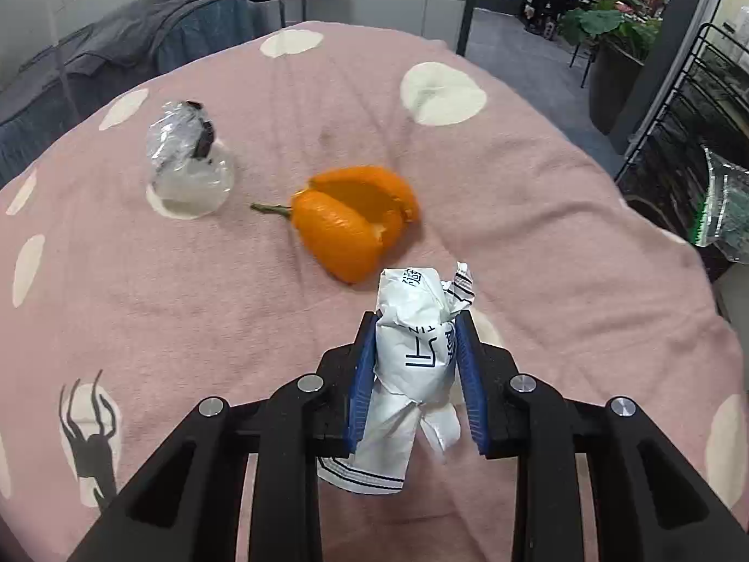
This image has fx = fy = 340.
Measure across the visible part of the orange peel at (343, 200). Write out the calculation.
Physical size ≈ 5.9 cm
Opposite edges: (306, 246), (373, 165)
Apparent size = √((373 − 306)² + (246 − 165)²) = 105 px
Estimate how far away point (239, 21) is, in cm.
72.6
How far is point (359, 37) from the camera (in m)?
0.287
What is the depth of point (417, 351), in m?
0.095
